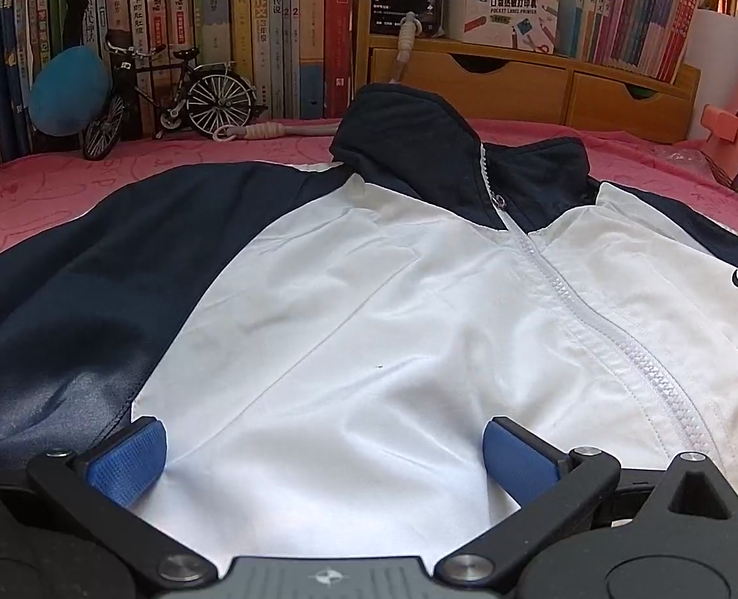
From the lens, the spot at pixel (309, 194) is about 24.0 centimetres away.
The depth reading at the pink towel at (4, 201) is 28.2 centimetres.
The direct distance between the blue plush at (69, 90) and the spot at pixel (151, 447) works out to 32.2 centimetres.
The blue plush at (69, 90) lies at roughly 29.9 centimetres from the camera.
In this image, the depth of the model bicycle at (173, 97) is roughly 37.4 centimetres.
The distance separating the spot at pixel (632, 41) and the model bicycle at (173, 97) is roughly 55.3 centimetres.
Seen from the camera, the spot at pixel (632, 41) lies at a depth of 49.9 centimetres.
